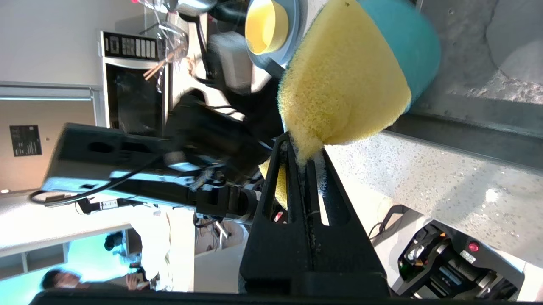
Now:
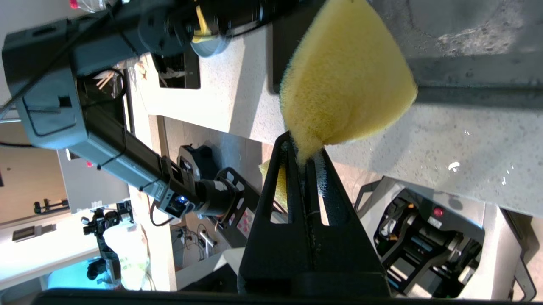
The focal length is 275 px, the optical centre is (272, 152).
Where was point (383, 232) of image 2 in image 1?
[409, 256]
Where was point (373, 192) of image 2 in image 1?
[403, 215]
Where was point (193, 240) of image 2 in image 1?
[208, 228]
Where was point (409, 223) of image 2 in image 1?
[438, 251]
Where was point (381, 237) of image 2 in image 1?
[405, 260]
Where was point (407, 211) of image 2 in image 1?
[438, 239]
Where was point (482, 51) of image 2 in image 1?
out of view
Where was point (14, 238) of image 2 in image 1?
[46, 201]
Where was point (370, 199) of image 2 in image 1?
[400, 221]
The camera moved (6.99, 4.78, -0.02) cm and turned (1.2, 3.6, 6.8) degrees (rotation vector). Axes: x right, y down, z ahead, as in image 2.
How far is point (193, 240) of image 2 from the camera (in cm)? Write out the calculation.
Same point in image 1: (208, 228)
Lens distortion: small
With the camera's turn undone = (208, 228) rotated by (-1.2, -3.6, -6.8) degrees = (199, 244)
Shift in x = 199 − 193 = 6 px, too small to triangulate
Depth ≈ 334.0 cm
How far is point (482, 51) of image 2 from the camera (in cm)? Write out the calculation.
Same point in image 1: out of view, so can't triangulate
Depth ≈ 28.6 cm
